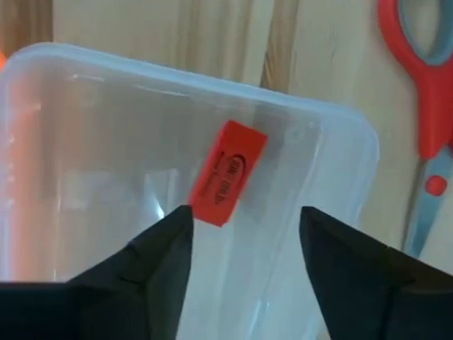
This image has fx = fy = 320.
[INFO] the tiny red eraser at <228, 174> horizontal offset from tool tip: 0.8 cm to the left
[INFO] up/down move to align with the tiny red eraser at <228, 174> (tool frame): 0.3 cm up
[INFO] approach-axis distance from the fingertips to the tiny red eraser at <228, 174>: 3.8 cm
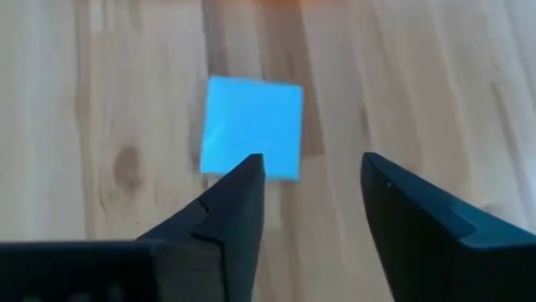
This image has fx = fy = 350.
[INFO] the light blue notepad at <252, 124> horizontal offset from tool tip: 3.6 cm to the left
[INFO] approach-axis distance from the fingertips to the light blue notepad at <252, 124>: 16.0 cm
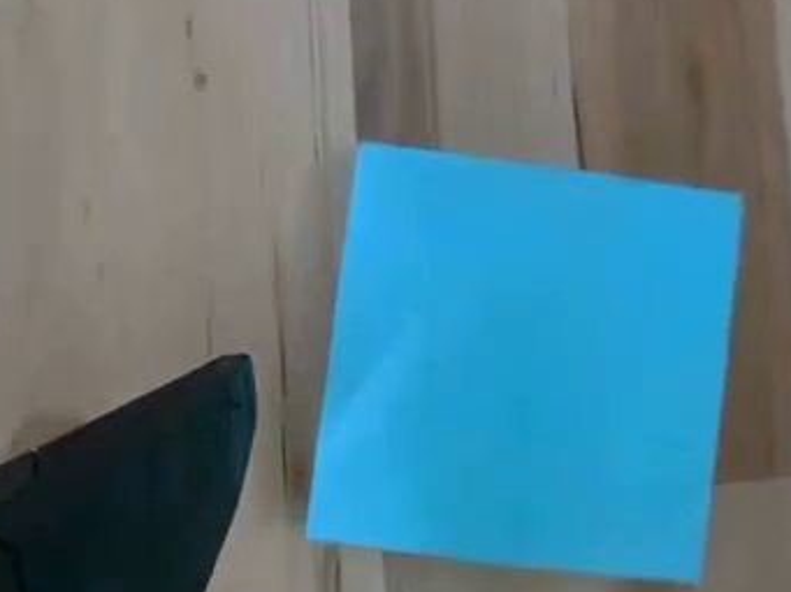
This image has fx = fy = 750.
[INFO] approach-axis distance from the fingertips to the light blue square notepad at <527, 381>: 2.6 cm
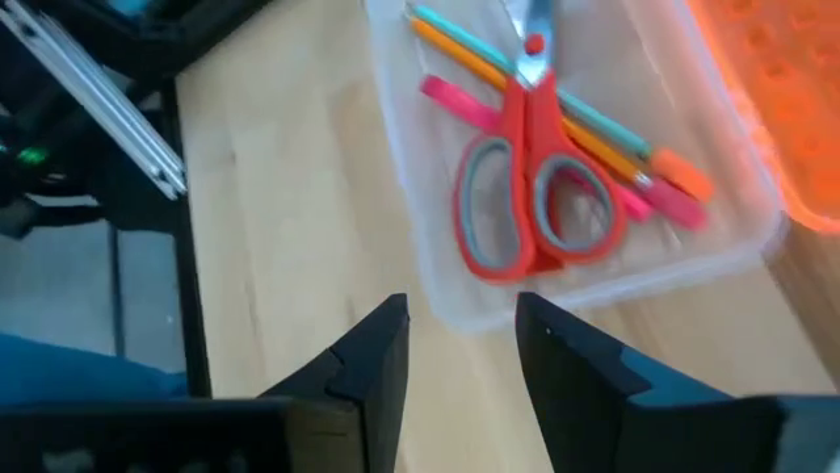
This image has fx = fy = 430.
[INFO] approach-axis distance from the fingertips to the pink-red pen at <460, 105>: 13.8 cm
